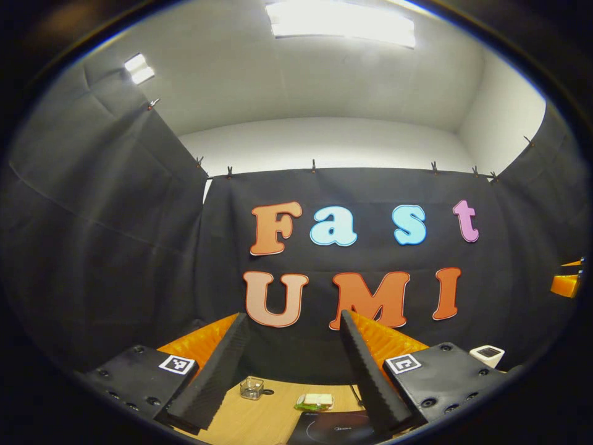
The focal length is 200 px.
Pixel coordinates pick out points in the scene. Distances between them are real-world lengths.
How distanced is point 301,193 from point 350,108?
196.3 centimetres

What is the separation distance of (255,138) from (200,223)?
1647mm

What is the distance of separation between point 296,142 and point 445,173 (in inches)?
63.73

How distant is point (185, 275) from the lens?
32.11 inches

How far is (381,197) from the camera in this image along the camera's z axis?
901 millimetres

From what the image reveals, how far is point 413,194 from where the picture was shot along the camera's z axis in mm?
867

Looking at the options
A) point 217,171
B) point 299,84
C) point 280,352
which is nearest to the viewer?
point 280,352

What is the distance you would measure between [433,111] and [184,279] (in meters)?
3.22

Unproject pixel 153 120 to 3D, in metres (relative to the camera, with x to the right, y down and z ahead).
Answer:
(-0.651, -0.537, 0.614)

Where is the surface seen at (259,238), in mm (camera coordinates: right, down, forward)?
(-177, 90, 940)

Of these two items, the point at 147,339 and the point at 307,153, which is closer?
the point at 147,339

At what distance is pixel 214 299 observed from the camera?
85.2 cm

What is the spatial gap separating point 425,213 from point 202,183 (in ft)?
4.09

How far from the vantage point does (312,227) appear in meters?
0.91

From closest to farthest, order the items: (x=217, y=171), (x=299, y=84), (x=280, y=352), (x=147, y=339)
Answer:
(x=147, y=339) < (x=280, y=352) < (x=217, y=171) < (x=299, y=84)

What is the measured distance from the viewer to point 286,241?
91.0 centimetres

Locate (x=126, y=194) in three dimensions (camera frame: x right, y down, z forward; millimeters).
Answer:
(-613, -118, 512)

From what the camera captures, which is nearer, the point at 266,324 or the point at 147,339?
the point at 147,339

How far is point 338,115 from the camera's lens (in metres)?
2.24

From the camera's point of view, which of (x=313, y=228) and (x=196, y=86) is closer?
(x=313, y=228)

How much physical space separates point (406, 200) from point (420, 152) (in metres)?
1.46

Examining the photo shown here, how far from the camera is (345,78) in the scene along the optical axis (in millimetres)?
1612

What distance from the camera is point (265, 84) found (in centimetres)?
175.5
